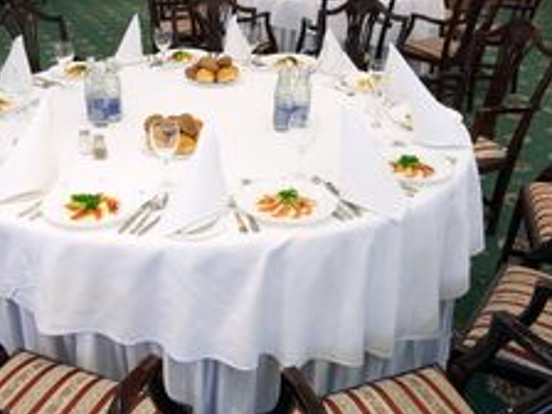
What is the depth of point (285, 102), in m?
1.99
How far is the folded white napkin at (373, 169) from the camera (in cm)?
151.0
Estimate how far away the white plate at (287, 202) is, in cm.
154.6
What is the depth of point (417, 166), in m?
1.72
